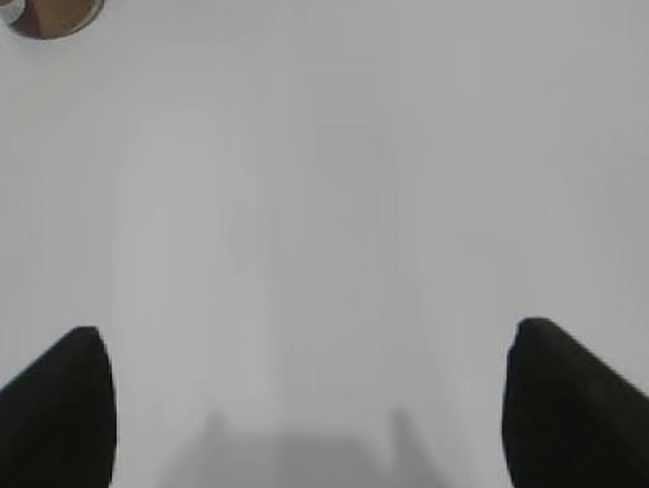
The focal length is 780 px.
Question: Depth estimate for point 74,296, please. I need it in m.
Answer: In camera coordinates, point 74,296 has a depth of 0.265 metres.

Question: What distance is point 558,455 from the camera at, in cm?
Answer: The camera sees point 558,455 at a depth of 10.0 centimetres.

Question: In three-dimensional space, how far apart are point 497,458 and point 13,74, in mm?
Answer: The Euclidean distance from point 497,458 to point 13,74 measures 252 millimetres.

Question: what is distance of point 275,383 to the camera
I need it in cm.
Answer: The camera sees point 275,383 at a depth of 24.1 centimetres.

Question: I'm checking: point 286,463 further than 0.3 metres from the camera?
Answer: No.

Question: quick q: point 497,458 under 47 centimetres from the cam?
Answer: Yes.

